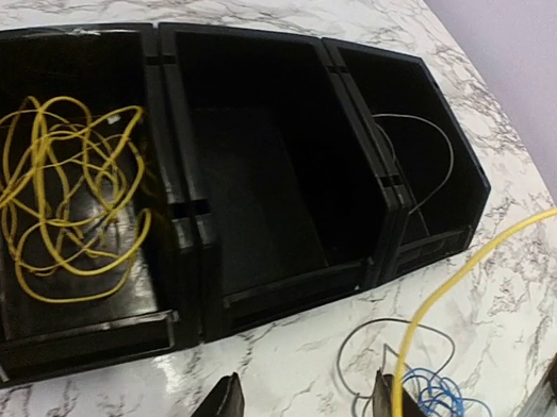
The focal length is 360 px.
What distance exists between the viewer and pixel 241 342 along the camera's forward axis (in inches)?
8.40

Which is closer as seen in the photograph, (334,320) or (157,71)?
(157,71)

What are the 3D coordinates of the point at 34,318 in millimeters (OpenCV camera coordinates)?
(-140, 62, 167)

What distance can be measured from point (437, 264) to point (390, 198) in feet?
0.474

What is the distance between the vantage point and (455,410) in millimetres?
250

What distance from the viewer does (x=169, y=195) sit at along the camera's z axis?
0.151 metres

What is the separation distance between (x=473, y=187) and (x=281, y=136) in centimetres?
16.7

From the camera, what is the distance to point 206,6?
33.0 centimetres

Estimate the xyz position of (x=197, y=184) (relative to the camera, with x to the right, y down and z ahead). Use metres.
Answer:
(-0.036, -0.011, 0.157)

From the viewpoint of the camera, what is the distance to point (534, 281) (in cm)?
37.2

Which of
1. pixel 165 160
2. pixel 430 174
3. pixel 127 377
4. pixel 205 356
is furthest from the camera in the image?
pixel 430 174

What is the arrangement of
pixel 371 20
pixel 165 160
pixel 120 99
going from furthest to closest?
pixel 371 20 > pixel 120 99 > pixel 165 160

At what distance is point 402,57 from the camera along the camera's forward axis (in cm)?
28.6

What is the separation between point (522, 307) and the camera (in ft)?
1.119

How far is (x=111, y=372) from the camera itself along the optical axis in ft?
0.575

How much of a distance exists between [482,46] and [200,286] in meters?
0.709

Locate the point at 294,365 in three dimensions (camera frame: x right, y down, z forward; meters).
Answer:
(0.009, 0.102, 0.220)

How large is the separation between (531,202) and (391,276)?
1.238ft

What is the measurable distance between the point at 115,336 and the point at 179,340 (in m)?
0.032

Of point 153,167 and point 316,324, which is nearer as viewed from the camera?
point 153,167

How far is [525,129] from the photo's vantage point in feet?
1.816

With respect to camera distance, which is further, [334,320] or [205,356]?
[334,320]

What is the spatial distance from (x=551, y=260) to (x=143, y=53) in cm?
55.1
